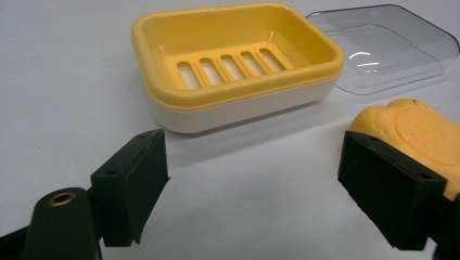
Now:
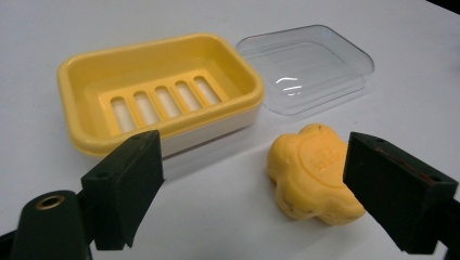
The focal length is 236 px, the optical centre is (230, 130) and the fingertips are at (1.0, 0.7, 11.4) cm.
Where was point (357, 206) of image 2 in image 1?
out of view
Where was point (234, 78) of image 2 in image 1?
[304, 50]
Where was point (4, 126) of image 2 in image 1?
[75, 82]
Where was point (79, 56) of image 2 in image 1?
[154, 14]
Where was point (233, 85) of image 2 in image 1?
[302, 56]
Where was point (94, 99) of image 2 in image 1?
[162, 61]
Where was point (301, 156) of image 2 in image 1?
[398, 128]
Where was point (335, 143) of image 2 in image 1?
[436, 119]
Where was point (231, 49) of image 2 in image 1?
[303, 18]
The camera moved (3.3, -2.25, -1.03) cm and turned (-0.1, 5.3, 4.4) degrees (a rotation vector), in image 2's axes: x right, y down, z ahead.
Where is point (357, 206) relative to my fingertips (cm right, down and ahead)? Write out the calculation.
Same point in image 1: out of view, so can't triangulate
Depth by eye ≈ 12.6 cm
Right of the camera = (x - centre x) * depth / focal length = (357 - 230) * 12.6 / 236 = 6.8 cm
Down from the camera = (y - centre y) * depth / focal length = (206 - 130) * 12.6 / 236 = 4.1 cm
Offset = (right, down, depth) - fingertips = (6.8, 4.1, 12.6) - (1.0, 0.7, 11.4) = (5.8, 3.4, 1.2) cm
Would closing now pinch that exact spot? no
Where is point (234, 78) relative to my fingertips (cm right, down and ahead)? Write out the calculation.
Same point in image 1: (304, 50)
Lens distortion: small
With the camera's turn undone = (304, 50) rotated by (0.1, -5.3, -4.4) degrees = (275, 47)
Shift in x = 275 - 234 = 41 px
Pixels from centre = 275 - 230 = 45 px
Depth = (focal length * move right - pixels from centre * move ahead) / shift = (236 * 3.3 - 45 * (-1.03)) / 41 = (778.8 - (-46.35)) / 41 = 825.15 / 41 = 20.1 cm
Right of the camera = (x - centre x) * depth / focal length = (234 - 230) * 20.1 / 236 = 0.3 cm
Down from the camera = (y - centre y) * depth / focal length = (78 - 130) * 20.1 / 236 = -4.4 cm
Offset = (right, down, depth) - fingertips = (0.3, -4.4, 20.1) - (1.0, 0.7, 11.4) = (-0.7, -5.1, 8.7) cm
Would closing now pinch that exact spot? no
